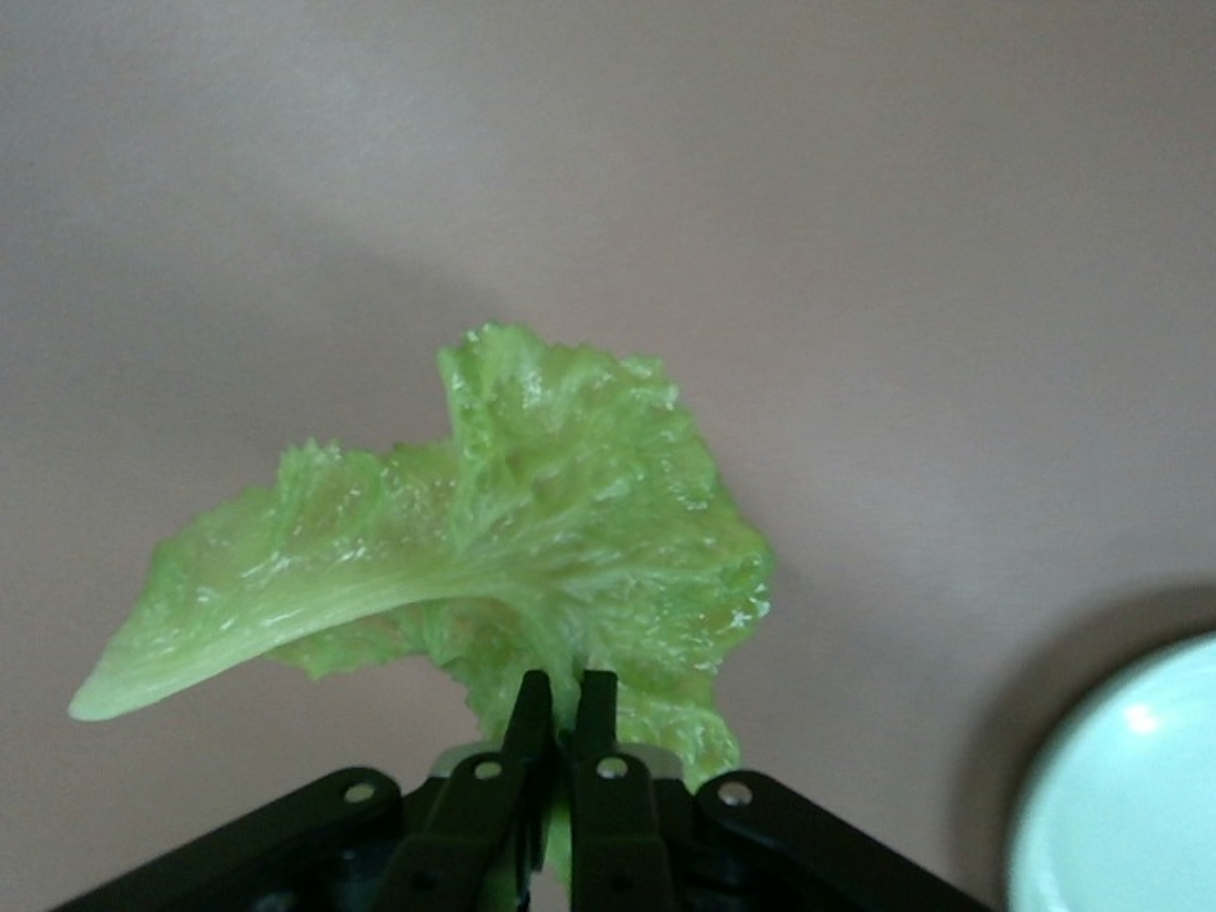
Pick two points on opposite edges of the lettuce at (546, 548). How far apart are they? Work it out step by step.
Real size ≈ 12.5 cm
Edge pixels: (209, 513), (769, 572)
Size in the image = √((769 − 209)² + (572 − 513)²) = 563 px
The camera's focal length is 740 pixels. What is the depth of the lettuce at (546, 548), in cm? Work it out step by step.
Depth = focal length × real size ÷ size in the image = 740 × 12.5 ÷ 563 = 16.4 cm
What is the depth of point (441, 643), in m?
0.166
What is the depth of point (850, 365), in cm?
27.6
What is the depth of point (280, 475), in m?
0.151
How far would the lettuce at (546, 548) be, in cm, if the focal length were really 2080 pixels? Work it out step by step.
Depth = focal length × real size ÷ size in the image = 2080 × 12.5 ÷ 563 = 46.2 cm
